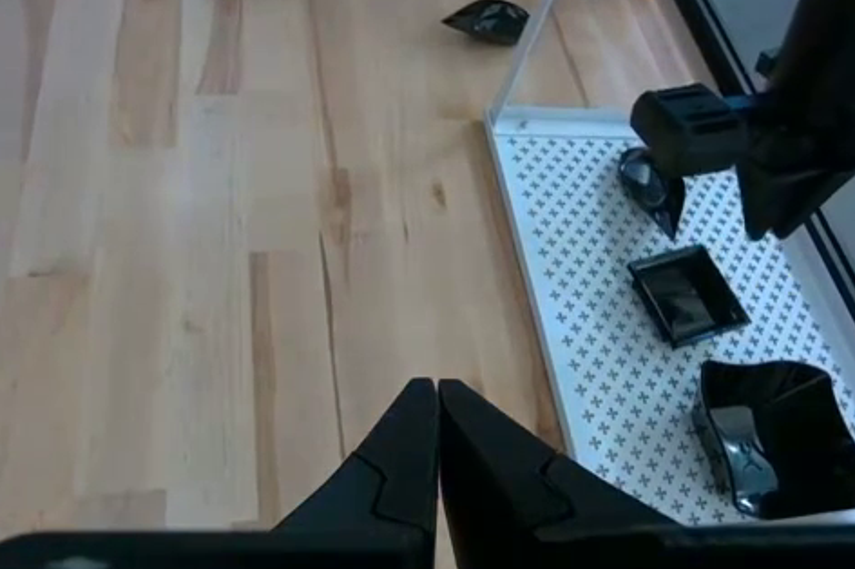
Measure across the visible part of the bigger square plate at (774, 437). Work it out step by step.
True size ≈ 7.9 cm
Edge pixels: (711, 462), (839, 413)
Size in pixels = √((839 - 711)² + (462 - 413)²) = 137 px
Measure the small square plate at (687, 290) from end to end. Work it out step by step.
True size ≈ 6.2 cm
Edge pixels: (664, 252), (710, 336)
Size in pixels = √((710 - 664)² + (336 - 252)²) = 96 px
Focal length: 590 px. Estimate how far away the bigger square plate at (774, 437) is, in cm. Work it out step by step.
Depth = focal length · true size / size in pixels = 590 · 7.9 / 137 = 34.0 cm
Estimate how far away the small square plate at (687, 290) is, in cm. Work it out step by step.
Depth = focal length · true size / size in pixels = 590 · 6.2 / 96 = 38.1 cm
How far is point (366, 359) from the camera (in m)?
0.338
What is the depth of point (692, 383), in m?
0.368
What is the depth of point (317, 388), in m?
0.326
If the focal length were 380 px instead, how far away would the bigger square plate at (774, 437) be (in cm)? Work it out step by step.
Depth = focal length · true size / size in pixels = 380 · 7.9 / 137 = 21.9 cm
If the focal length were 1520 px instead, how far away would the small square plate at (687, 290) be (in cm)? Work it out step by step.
Depth = focal length · true size / size in pixels = 1520 · 6.2 / 96 = 98.2 cm
